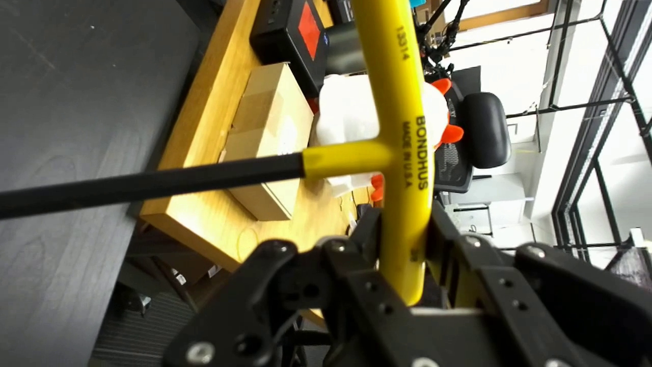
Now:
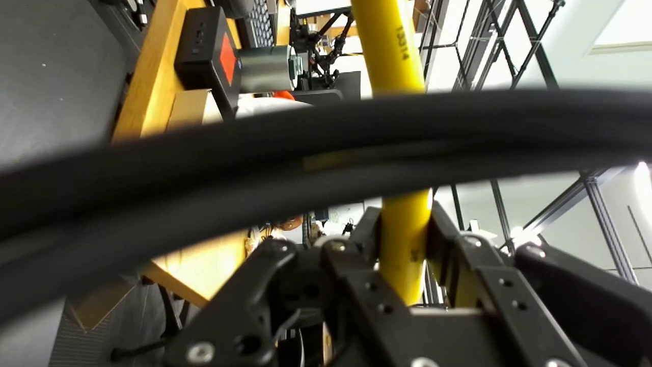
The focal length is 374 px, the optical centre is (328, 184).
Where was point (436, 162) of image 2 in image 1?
out of view
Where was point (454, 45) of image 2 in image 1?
[599, 17]
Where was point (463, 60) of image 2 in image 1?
[613, 34]
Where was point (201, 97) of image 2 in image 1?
[277, 69]
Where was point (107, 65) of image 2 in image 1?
[166, 32]
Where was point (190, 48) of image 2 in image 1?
[266, 18]
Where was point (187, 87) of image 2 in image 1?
[264, 63]
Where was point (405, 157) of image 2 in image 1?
out of view
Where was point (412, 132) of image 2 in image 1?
out of view
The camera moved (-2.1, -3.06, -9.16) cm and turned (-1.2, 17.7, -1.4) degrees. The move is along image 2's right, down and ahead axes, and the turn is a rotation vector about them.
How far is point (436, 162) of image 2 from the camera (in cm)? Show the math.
In image 1: out of view, so can't triangulate
Depth ~ 10.2 cm
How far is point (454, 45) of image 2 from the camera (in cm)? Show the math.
In image 1: (599, 17)
Lens distortion: small
Corrected for the turn = (599, 17) rotated by (1.2, -17.7, 1.4) degrees = (456, 38)
Parallax in y = 38 - 45 = -7 px, too small to triangulate
Depth ~ 405.9 cm
